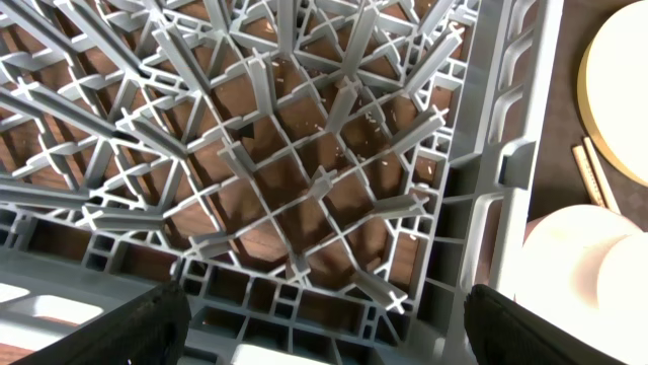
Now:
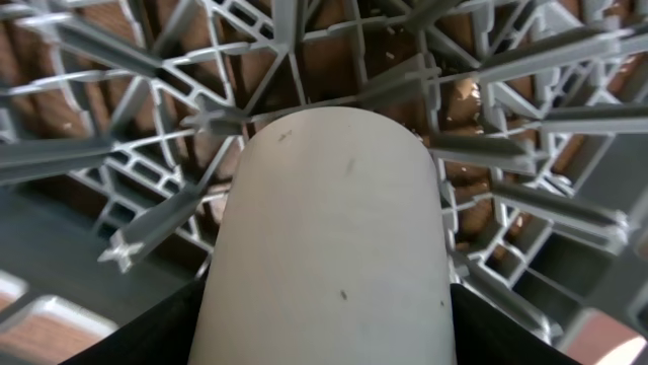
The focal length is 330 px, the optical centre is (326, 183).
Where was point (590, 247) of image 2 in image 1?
[472, 159]
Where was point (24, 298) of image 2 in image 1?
[25, 296]
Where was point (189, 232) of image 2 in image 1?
[159, 245]
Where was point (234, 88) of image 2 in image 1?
[172, 131]
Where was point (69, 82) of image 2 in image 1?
[51, 155]
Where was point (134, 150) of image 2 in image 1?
[105, 192]
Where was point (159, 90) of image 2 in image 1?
[116, 145]
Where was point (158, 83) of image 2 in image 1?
[115, 140]
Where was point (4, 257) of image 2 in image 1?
[11, 279]
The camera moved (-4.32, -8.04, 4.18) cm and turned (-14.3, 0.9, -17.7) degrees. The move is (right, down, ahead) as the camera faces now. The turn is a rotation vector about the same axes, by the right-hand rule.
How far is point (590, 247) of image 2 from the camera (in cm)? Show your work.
Match in image 1: (472, 159)
Lens distortion: small
Without the rotation = (472, 159) rotated by (14.3, -0.9, 17.7) degrees = (484, 122)
Disparity in y = 122 - 247 = -125 px
Pixels from centre = 122 - 183 = -61 px
Depth = (focal length * move down - pixels from centre * move ahead) / disparity = (330 * (-8.04) - (-61) * 4.18) / (-125) = (-2653.2 - (-254.98)) / (-125) = -2398.22 / (-125) = 19.2 cm
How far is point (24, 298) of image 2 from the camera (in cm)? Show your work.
Match in image 1: (25, 296)
Lens distortion: small
Without the rotation = (25, 296) rotated by (14.3, -0.9, 17.7) degrees = (13, 116)
Disparity in y = 116 - 298 = -182 px
Pixels from centre = 116 - 183 = -67 px
Depth = (focal length * move down - pixels from centre * move ahead) / disparity = (330 * (-8.04) - (-67) * 4.18) / (-182) = (-2653.2 - (-280.06)) / (-182) = -2373.14 / (-182) = 13.0 cm
